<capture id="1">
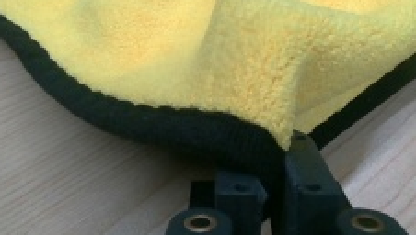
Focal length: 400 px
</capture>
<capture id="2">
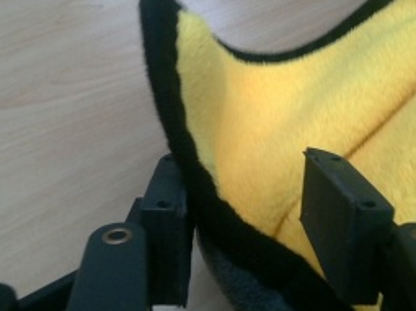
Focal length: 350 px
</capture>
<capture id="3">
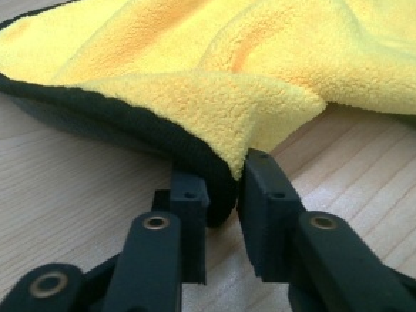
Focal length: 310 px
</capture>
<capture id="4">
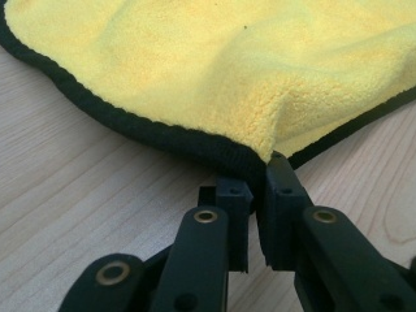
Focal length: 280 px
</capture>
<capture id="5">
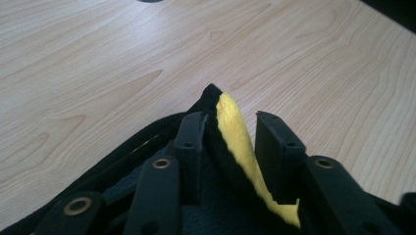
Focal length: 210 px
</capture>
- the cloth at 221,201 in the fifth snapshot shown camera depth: 4.7in
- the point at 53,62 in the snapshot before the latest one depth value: 6.5in
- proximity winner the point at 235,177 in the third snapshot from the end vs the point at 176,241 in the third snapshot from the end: The point at 176,241 in the third snapshot from the end
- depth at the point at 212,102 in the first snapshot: 4.2in
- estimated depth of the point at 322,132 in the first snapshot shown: 5.3in
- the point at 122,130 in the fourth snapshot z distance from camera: 5.1in
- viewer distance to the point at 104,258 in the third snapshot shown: 4.5in
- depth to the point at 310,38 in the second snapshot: 8.3in
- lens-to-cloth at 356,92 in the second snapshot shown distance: 5.0in
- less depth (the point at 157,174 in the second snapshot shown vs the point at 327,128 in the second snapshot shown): The point at 157,174 in the second snapshot shown
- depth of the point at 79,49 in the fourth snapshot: 6.8in
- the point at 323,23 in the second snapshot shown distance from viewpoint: 8.6in
